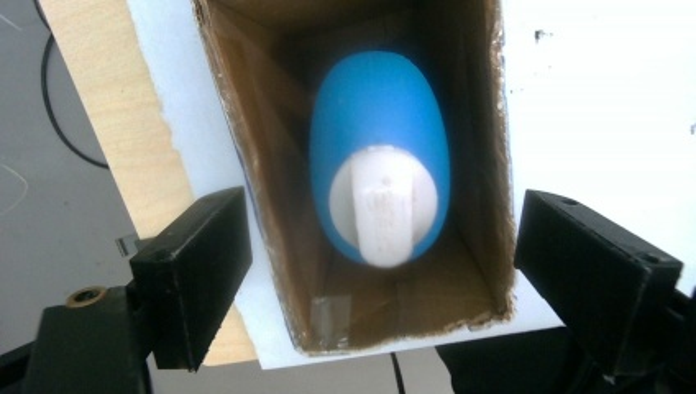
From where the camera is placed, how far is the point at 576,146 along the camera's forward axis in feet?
0.92

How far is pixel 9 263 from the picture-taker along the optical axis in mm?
1116

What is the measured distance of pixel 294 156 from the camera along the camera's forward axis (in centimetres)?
19.9

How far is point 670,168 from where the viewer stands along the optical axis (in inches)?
11.10

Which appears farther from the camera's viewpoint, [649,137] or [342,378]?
[342,378]

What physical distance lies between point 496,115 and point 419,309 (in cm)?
9.4

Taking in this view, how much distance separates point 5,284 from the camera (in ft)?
3.74

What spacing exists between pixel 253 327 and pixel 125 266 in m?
0.95

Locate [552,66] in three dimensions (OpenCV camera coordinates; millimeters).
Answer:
(154, -99, 267)

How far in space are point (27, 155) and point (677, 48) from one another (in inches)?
54.28

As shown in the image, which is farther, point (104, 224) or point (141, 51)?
point (104, 224)

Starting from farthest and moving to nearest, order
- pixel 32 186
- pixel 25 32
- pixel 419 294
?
pixel 32 186, pixel 25 32, pixel 419 294

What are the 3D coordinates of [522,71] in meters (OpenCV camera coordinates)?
(0.133, -0.096, 0.269)

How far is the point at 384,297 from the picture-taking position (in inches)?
7.21

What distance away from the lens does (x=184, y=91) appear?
0.984 feet

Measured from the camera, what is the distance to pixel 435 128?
0.13 m

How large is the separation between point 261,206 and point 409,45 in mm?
190
